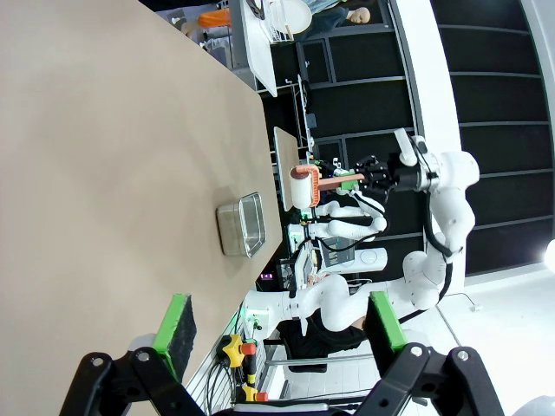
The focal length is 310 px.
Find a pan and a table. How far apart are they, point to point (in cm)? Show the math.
Pan: at (241, 224), depth ≈ 61.5 cm
Table: at (104, 156), depth ≈ 31.4 cm
Gap across the image ≈ 15.2 cm
Depth gap = 61.5 − 31.4 = 30.1 cm
Straight-line distance = √(gap across the image² + depth gap²) = √(15.2² + 30.1²) = 33.7 cm
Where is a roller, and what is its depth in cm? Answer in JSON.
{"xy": [301, 185], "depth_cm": 67.4}
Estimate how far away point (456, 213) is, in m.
0.634
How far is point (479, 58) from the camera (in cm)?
320.9
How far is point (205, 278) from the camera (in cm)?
53.3
